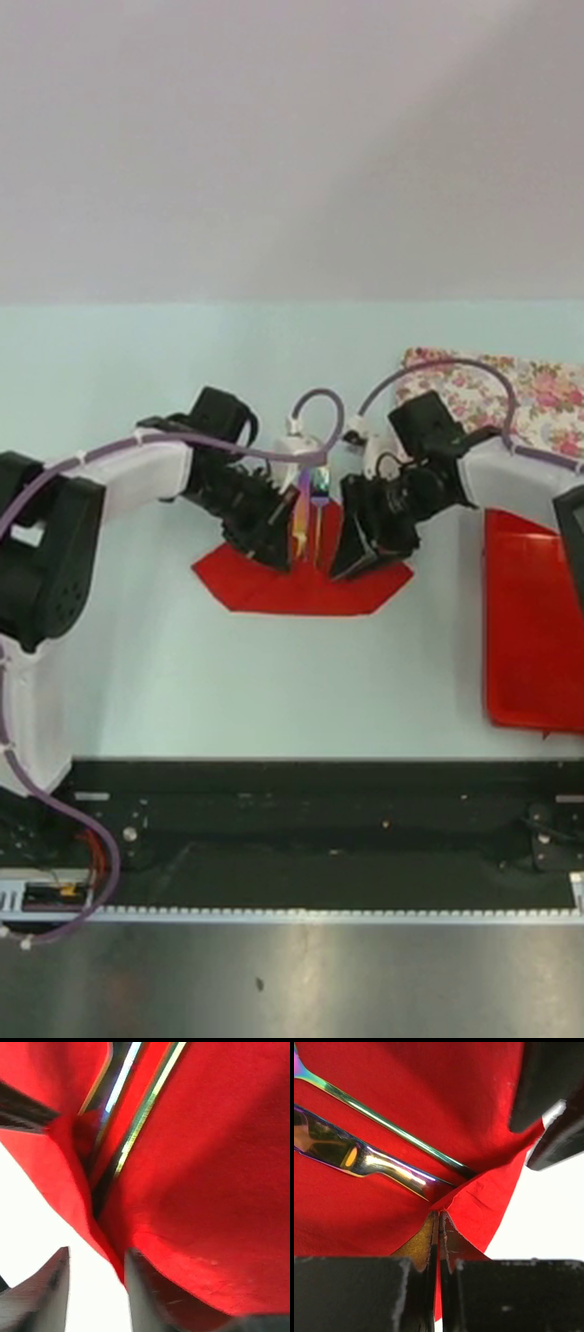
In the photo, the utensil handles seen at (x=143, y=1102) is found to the right of the gripper.
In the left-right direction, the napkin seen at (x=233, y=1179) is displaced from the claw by 2.0 inches to the right.
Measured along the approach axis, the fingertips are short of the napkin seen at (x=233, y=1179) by 0.3 inches.
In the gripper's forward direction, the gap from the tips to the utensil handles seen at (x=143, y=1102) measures 1.7 inches.
